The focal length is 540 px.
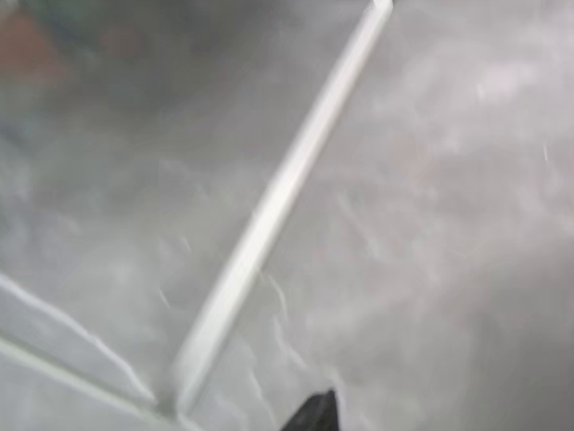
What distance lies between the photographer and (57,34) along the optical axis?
406 millimetres

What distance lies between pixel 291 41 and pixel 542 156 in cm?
16.1

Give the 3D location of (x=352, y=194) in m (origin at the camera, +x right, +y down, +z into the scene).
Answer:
(0.026, -0.008, 0.226)

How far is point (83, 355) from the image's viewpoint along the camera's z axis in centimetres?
24.3

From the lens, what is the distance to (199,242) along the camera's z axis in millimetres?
249

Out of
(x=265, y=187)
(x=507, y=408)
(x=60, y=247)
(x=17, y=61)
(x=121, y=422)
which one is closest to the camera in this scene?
(x=507, y=408)

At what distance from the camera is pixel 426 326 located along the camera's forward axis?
0.182 m

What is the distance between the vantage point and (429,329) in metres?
0.181

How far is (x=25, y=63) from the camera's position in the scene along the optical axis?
0.397 m

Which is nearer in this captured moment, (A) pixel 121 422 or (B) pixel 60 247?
(A) pixel 121 422

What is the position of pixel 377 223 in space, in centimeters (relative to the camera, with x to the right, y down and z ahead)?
(3.4, 0.4, 21.3)

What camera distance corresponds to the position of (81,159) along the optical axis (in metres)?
0.314

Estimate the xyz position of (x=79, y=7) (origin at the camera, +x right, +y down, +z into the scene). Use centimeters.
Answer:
(-13.1, -13.3, 41.9)

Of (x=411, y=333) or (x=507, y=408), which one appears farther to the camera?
(x=411, y=333)

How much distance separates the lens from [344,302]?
0.202 m

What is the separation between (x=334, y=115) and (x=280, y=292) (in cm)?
8.1

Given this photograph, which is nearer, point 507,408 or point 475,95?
point 507,408

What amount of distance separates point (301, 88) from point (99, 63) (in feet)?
0.469

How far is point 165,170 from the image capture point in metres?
0.284

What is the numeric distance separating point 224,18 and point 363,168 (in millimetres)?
160

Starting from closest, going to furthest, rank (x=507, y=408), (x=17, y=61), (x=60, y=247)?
(x=507, y=408)
(x=60, y=247)
(x=17, y=61)

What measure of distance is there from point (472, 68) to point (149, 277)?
0.155m

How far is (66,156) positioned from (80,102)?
40mm
